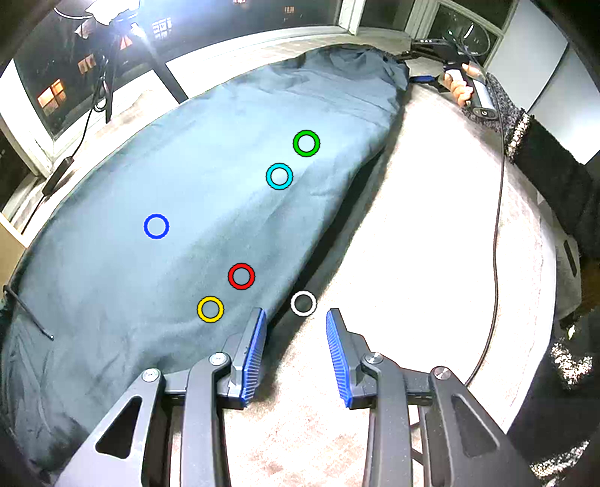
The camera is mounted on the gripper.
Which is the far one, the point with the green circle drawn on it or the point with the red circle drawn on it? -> point with the green circle drawn on it
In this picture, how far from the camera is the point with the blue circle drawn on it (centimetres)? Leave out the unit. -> 16.2
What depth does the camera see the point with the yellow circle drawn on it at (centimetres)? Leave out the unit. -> 14.0
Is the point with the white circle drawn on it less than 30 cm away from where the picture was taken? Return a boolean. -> true
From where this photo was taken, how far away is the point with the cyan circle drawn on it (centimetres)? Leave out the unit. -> 18.3
